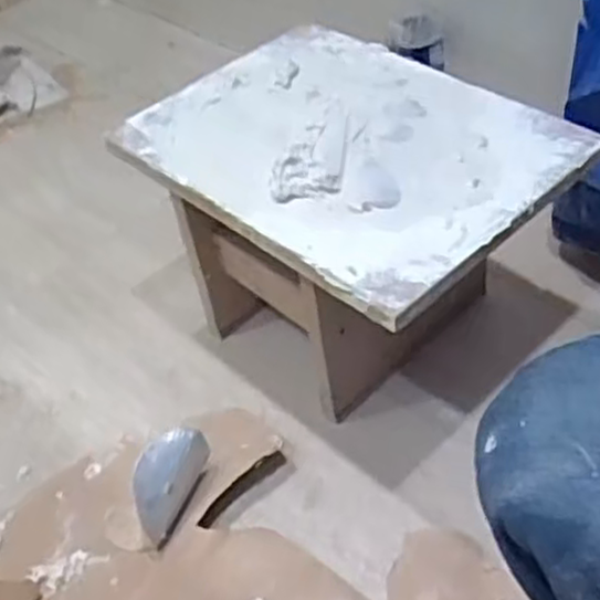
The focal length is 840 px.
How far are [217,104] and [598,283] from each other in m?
0.471

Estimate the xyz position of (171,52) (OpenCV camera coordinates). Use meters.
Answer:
(-0.234, -0.456, 1.561)

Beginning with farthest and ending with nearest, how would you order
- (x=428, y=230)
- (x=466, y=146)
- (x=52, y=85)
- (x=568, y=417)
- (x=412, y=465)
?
(x=52, y=85)
(x=412, y=465)
(x=466, y=146)
(x=428, y=230)
(x=568, y=417)

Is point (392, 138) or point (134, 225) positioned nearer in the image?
point (392, 138)

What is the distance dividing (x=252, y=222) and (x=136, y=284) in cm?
38.2

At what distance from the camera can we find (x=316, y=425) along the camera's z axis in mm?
887

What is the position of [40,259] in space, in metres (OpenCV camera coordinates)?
(-0.349, -0.055, 1.155)

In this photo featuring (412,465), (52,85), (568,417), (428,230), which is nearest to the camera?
(568,417)

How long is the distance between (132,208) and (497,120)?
1.856 ft

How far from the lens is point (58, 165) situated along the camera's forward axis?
1306 mm

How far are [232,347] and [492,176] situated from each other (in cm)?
39.4

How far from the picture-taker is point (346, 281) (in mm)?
655

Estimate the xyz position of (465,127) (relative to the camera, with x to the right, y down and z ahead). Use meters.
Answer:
(0.155, -0.161, 0.774)

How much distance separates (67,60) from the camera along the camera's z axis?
1.583 meters

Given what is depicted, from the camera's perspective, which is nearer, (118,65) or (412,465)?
(412,465)

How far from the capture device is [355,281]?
651mm

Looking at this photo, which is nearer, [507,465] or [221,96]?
[507,465]

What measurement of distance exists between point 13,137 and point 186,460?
0.843 m

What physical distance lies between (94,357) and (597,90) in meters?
0.632

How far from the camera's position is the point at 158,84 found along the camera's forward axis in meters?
1.557

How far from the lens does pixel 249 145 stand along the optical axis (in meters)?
0.809

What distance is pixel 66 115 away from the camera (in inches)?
57.48

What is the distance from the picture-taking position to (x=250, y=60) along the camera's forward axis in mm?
910
